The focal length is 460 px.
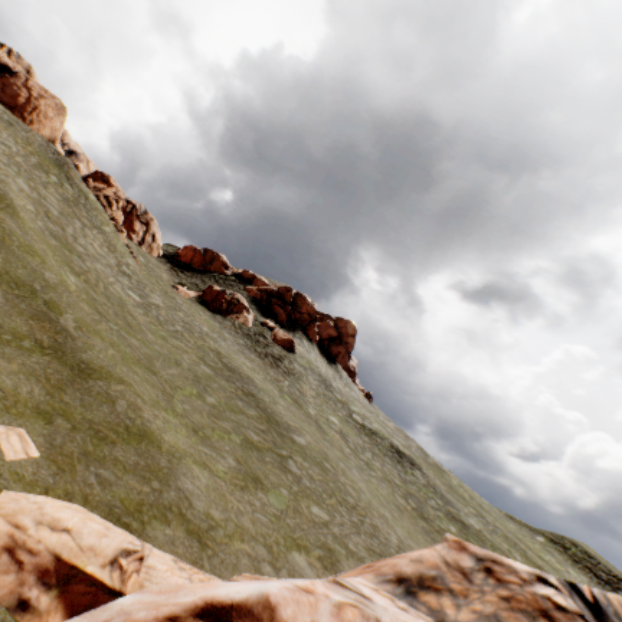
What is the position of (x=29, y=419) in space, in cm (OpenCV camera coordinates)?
(-765, 294, 1171)

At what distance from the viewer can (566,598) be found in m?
9.13

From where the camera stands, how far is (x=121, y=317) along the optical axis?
2429cm

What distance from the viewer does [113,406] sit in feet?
49.6

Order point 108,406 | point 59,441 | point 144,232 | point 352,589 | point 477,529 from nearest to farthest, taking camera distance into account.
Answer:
point 352,589
point 59,441
point 108,406
point 477,529
point 144,232

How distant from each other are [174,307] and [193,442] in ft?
73.7

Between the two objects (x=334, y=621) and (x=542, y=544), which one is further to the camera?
(x=542, y=544)

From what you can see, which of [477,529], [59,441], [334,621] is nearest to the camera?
[334,621]

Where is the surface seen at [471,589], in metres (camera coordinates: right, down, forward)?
(2.76, 4.93, 8.83)

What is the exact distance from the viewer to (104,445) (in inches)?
516

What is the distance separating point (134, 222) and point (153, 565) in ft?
161

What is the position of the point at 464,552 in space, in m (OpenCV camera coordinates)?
(3.02, 4.89, 10.07)

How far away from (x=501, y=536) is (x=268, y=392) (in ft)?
93.2

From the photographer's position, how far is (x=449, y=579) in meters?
9.10

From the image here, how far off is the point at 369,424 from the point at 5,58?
54.8 m

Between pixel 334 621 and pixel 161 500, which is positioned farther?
pixel 161 500

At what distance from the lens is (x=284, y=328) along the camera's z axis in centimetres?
5617

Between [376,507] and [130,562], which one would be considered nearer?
[130,562]

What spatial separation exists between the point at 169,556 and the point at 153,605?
7.23 meters

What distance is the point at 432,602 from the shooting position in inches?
332

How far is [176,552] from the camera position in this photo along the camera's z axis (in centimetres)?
1154

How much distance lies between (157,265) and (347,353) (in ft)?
102

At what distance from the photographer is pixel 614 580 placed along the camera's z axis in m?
59.5
